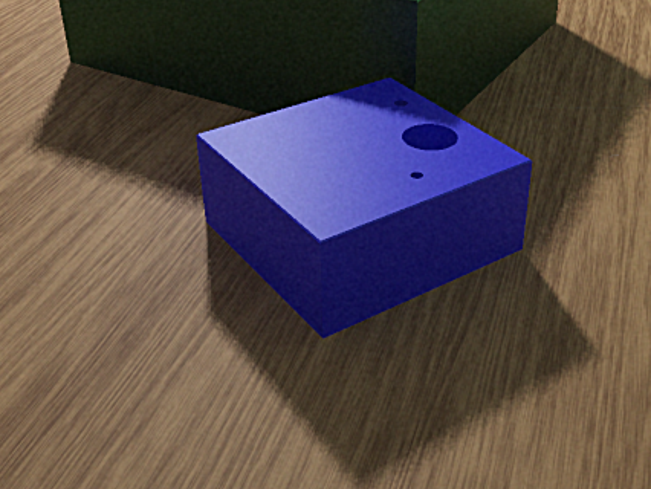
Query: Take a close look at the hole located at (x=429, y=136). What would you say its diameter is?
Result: around 19 mm
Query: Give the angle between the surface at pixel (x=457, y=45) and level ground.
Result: around 90 deg
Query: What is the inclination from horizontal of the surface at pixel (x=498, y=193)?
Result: around 90 deg
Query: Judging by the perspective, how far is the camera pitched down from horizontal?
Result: around 35 deg
